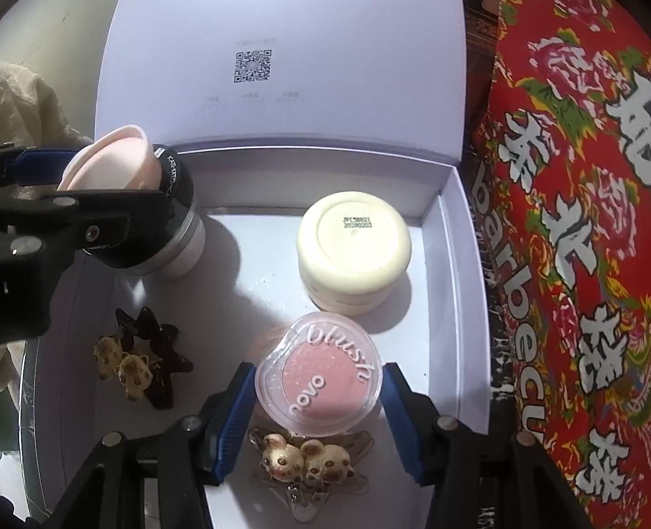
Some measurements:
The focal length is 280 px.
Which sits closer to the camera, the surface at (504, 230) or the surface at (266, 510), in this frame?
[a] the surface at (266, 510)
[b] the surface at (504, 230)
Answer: a
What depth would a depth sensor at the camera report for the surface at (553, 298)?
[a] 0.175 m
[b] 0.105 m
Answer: b
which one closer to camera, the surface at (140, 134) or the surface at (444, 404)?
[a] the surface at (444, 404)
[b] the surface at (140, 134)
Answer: b
